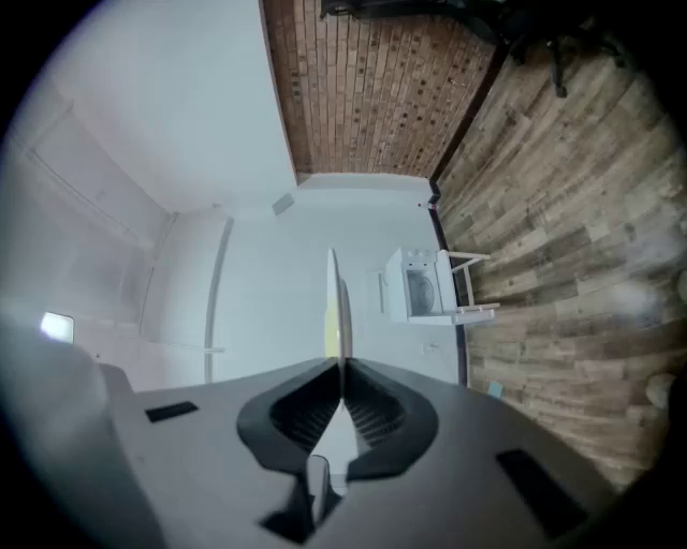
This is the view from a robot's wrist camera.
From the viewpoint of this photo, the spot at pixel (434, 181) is 1433mm away.
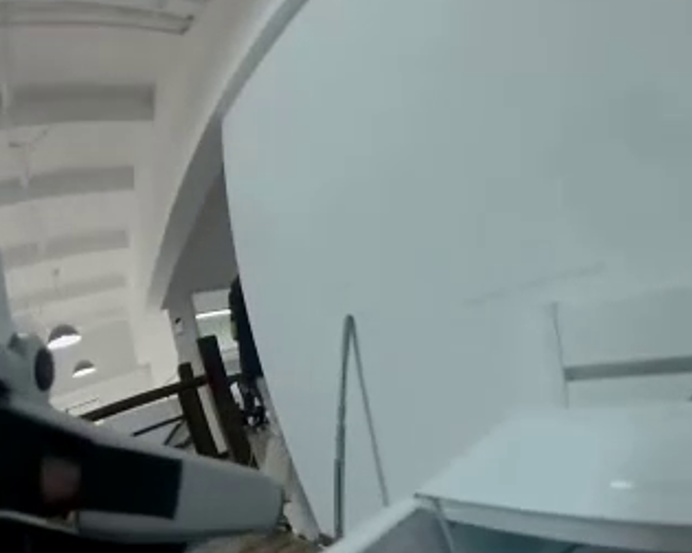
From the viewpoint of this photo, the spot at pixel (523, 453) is 304mm away.
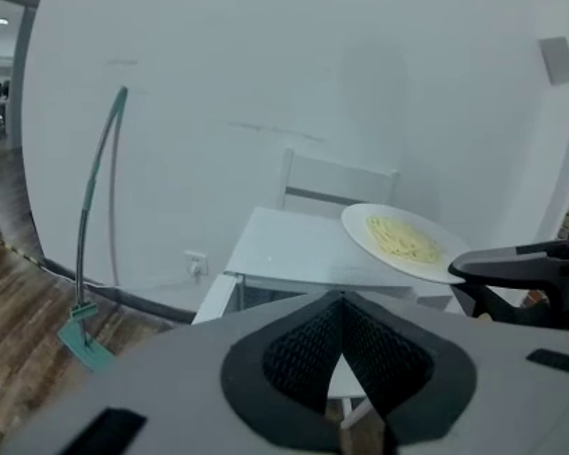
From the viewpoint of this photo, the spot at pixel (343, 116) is 516mm away.
